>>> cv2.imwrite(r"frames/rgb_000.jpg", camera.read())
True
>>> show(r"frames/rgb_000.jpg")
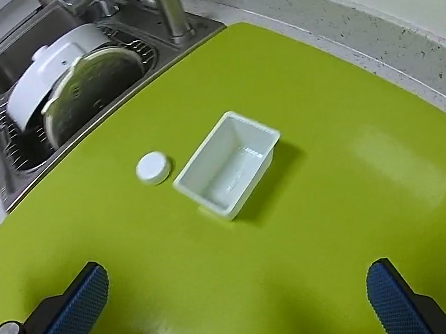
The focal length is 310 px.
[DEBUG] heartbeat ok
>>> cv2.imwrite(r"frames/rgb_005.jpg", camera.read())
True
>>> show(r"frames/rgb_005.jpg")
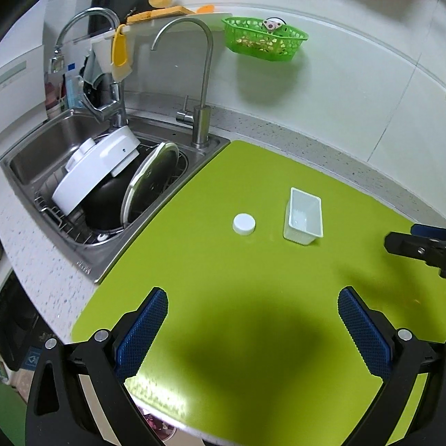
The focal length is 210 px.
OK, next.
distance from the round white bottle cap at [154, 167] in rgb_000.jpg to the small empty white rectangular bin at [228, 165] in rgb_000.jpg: 2.8 inches
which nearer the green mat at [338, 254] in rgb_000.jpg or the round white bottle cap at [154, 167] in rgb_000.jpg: The green mat
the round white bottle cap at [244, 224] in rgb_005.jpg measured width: 1.3 inches
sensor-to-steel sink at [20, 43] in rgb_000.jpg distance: 29.3 inches
